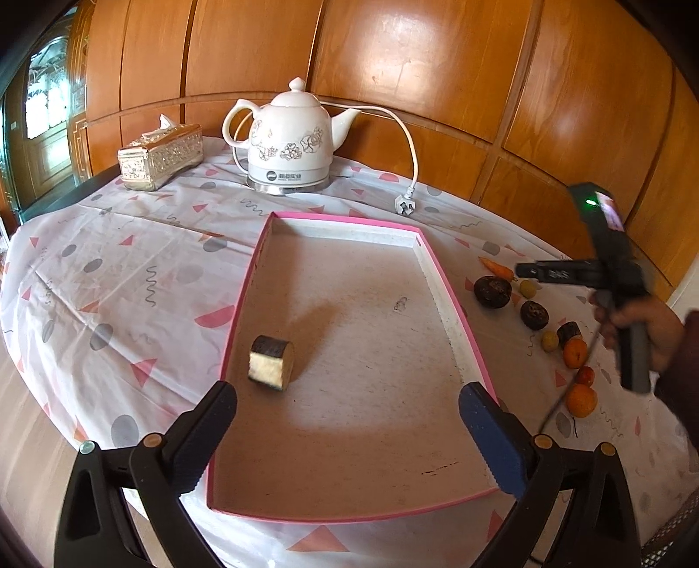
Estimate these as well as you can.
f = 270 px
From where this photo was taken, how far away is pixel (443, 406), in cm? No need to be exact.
The camera is 19 cm from pixel (443, 406).

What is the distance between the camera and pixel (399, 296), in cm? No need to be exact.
It's about 27 cm away.

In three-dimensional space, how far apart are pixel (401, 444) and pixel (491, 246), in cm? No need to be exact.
Best guess: 35 cm.

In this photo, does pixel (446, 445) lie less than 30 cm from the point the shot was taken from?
yes

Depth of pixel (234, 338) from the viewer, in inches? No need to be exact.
About 7 in.

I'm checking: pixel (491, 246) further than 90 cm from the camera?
no

